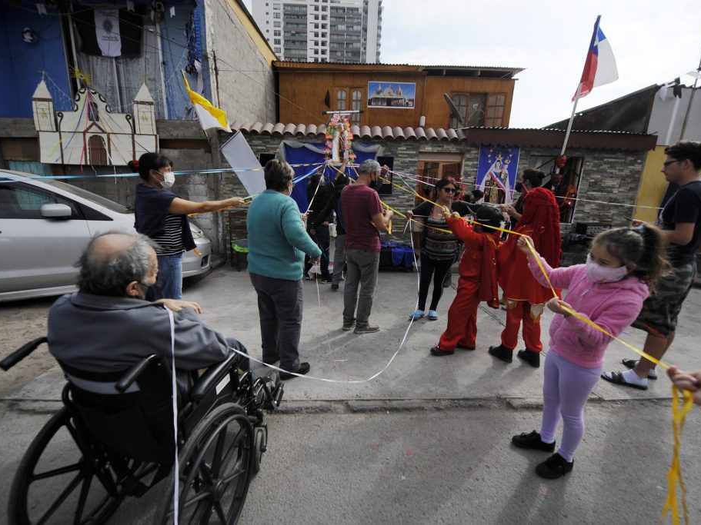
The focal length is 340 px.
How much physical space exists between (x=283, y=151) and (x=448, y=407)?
624cm

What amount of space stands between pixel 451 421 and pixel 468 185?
6.30m

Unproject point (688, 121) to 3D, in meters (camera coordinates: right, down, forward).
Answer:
(8.61, -3.59, 8.22)

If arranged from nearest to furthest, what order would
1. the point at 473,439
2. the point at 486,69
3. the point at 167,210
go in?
the point at 473,439 < the point at 167,210 < the point at 486,69

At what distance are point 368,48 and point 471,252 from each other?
3075 inches

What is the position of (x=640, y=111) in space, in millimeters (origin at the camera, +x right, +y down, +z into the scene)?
(7719, -4030, 8642)

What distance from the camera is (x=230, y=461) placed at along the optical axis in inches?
76.0

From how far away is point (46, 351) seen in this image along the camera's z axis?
347cm

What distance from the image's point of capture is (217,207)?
2.95 m

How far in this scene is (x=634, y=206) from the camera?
7.25 metres

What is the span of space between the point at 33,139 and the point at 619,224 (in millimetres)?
12729

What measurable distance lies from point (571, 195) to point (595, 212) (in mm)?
792

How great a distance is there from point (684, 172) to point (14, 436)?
513cm

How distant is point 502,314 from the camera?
15.3 feet

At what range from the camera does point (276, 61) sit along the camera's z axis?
11.4 metres

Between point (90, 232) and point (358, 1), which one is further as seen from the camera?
point (358, 1)

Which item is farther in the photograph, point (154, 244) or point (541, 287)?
point (541, 287)

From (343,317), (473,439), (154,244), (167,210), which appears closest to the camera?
(154,244)

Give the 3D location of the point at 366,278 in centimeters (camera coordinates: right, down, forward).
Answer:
(19, 18, 377)

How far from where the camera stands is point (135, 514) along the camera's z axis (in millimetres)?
1807

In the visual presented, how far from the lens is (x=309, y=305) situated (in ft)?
15.8

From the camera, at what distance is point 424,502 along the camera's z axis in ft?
6.07
